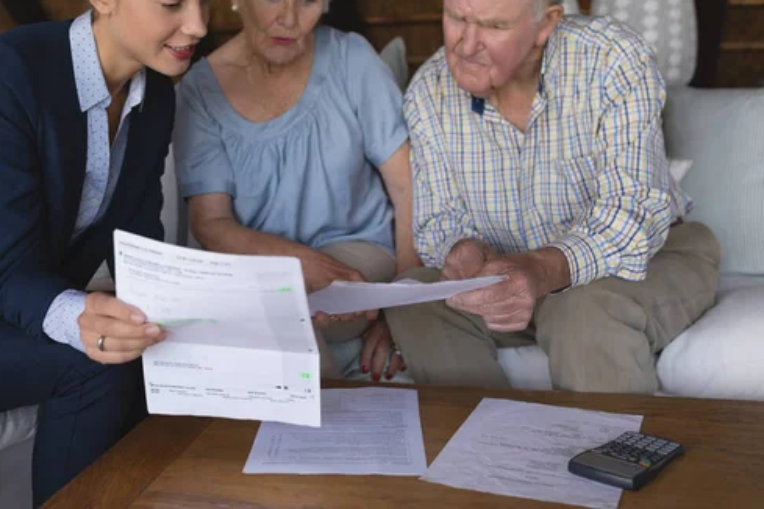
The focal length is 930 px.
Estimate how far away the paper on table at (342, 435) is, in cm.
131.2
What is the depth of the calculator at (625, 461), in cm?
114.8
